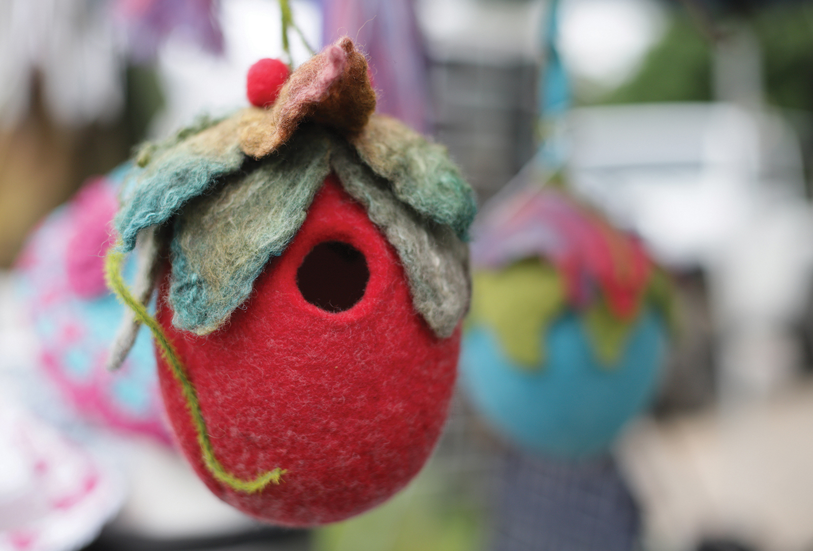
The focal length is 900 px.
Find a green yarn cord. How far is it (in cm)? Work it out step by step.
Position in the image: (183, 380)
Edge pixels: (107, 253), (251, 492)
Size in the image = √((251 − 107)² + (492 − 253)²) = 279 px
Physical size ≈ 12.0 cm
Depth = focal length × physical size / size in the image = 900 × 12.0 / 279 = 38.7 cm
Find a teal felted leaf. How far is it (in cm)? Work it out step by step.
Position in the image: (242, 231)
Edge pixels: (173, 322), (322, 128)
Size in the image = √((322 − 173)² + (322 − 128)²) = 245 px
Physical size ≈ 10.4 cm
Depth = focal length × physical size / size in the image = 900 × 10.4 / 245 = 38.2 cm
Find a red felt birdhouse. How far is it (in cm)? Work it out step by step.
Position in the image: (299, 294)
Edge pixels: (295, 74), (307, 522)
Size in the image = √((307 − 295)² + (522 − 74)²) = 448 px
Physical size ≈ 19.6 cm
Depth = focal length × physical size / size in the image = 900 × 19.6 / 448 = 39.4 cm
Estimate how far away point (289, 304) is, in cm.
38.7
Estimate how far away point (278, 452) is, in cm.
39.7
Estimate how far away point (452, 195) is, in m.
0.400
